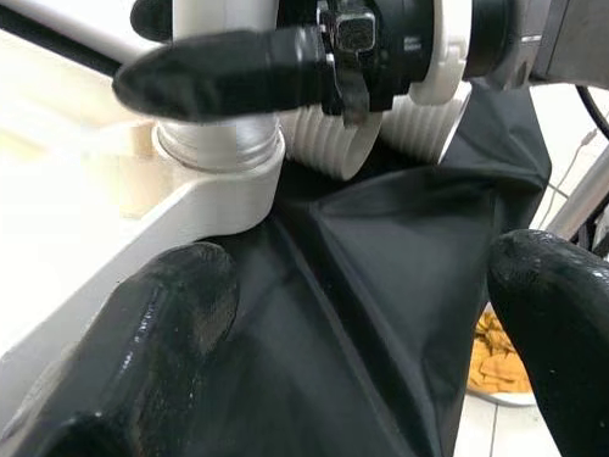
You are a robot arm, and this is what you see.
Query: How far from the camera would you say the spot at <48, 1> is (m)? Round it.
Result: The spot at <48, 1> sits about 0.27m away.
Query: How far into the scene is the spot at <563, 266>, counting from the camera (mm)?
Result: About 76mm from the camera.
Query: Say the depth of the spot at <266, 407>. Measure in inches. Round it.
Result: I'd estimate 6in.
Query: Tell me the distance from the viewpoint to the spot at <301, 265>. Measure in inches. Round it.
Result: The depth is 8in.
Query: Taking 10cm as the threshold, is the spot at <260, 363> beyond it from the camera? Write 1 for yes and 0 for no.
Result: 1
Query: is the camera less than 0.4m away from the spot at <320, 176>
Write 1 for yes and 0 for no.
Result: 1
